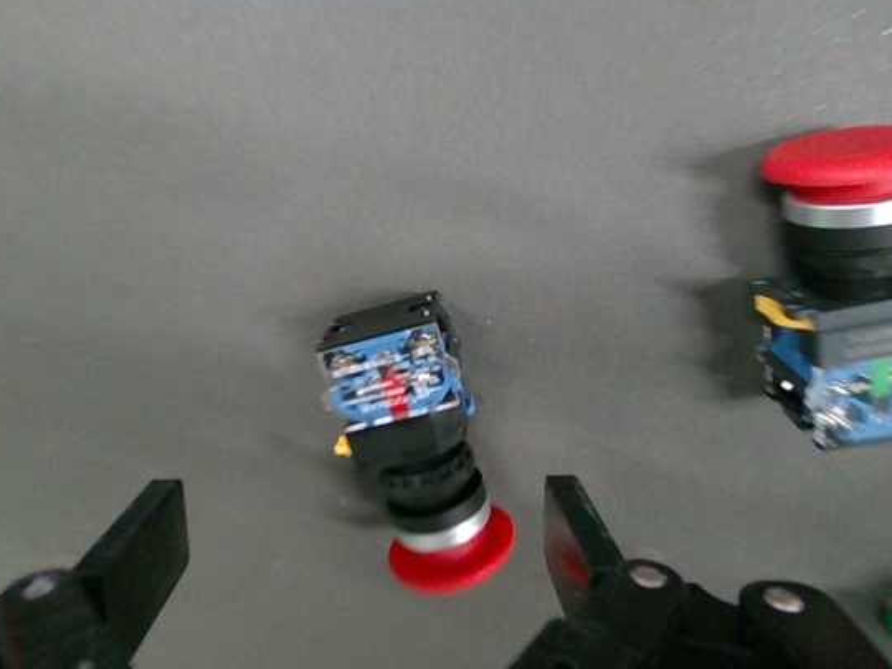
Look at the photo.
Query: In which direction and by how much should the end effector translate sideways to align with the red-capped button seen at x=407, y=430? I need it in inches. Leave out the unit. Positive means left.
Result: -0.4
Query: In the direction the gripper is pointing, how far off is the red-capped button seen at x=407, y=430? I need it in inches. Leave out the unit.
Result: 0.2
